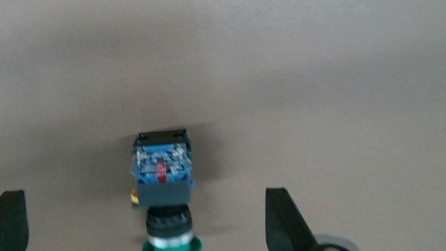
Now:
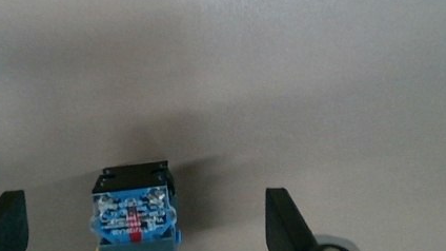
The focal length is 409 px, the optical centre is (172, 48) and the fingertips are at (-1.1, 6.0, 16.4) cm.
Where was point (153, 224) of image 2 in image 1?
[175, 170]
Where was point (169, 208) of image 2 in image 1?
[187, 159]
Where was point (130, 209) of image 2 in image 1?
[159, 159]
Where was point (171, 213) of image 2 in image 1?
[188, 163]
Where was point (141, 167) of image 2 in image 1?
[166, 132]
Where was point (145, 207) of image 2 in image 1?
[169, 158]
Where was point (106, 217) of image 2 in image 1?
[142, 164]
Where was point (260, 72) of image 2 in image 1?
[266, 56]
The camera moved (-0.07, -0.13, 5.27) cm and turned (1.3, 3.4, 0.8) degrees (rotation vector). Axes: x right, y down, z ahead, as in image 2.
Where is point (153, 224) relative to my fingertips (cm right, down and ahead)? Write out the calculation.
Match in image 1: (175, 170)
Lens distortion: small
Corrected for the turn = (175, 170) rotated by (-1.3, -3.4, -0.8) degrees = (152, 180)
Parallax in y = 180 - 224 = -44 px
Pixels from centre = 180 - 48 = 132 px
Depth = (focal length · move down - pixels from centre · move ahead) / parallax = (409 · (-0.13) - 132 · 5.27) / (-44) = (-53.17 - 695.64) / (-44) = -748.81 / (-44) = 17.0 cm
Right of the camera = (x - centre x) · depth / focal length = (153 - 172) · 17.0 / 409 = -0.8 cm
Down from the camera = (y - centre y) · depth / focal length = (224 - 48) · 17.0 / 409 = 7.3 cm
From the fingertips = (right, down, depth) - fingertips = (-0.8, 7.3, 17.0) - (-1.1, 6.0, 16.4) = (0.3, 1.3, 0.6) cm
If I closed now, would that point be between the fingertips? maybe
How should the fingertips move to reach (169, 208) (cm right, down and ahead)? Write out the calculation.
Match in image 1: (187, 159)
Lens distortion: small
Corrected for the turn = (187, 159) rotated by (-1.3, -3.4, -0.8) degrees = (164, 169)
Parallax in y = 169 - 208 = -39 px
Pixels from centre = 169 - 48 = 121 px
Depth = (focal length · move down - pixels from centre · move ahead) / parallax = (409 · (-0.13) - 121 · 5.27) / (-39) = (-53.17 - 637.67) / (-39) = -690.84 / (-39) = 17.7 cm
Right of the camera = (x - centre x) · depth / focal length = (169 - 172) · 17.7 / 409 = -0.1 cm
Down from the camera = (y - centre y) · depth / focal length = (208 - 48) · 17.7 / 409 = 6.9 cm
From the fingertips = (right, down, depth) - fingertips = (-0.1, 6.9, 17.7) - (-1.1, 6.0, 16.4) = (1.0, 0.9, 1.3) cm
If I closed now, would that point be between the fingertips? maybe
